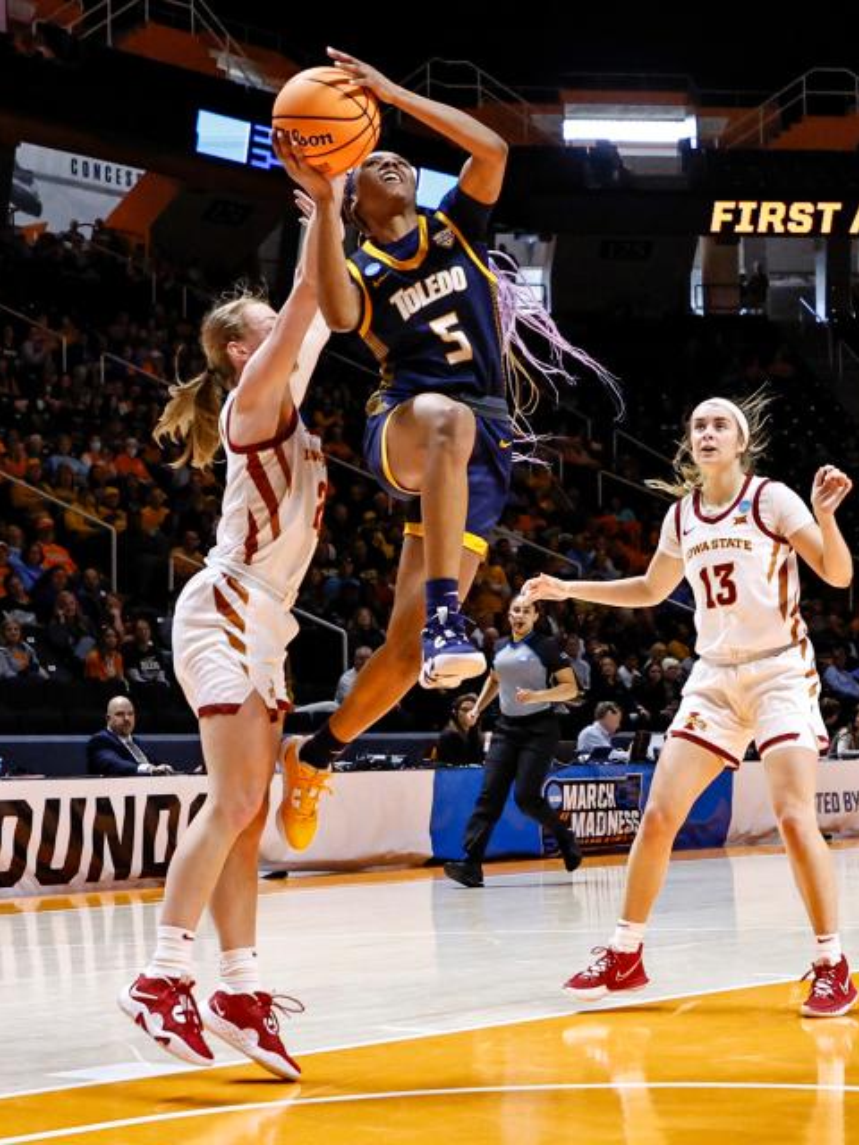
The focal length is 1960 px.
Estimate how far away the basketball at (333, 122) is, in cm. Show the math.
Edges: (290, 78), (365, 159)
Physical span ≈ 30.6 cm
Span in pixels = √((365 − 290)² + (159 − 78)²) = 110 px
Depth = focal length × physical span ÷ span in pixels = 1960 × 30.6 ÷ 110 = 545.2 cm
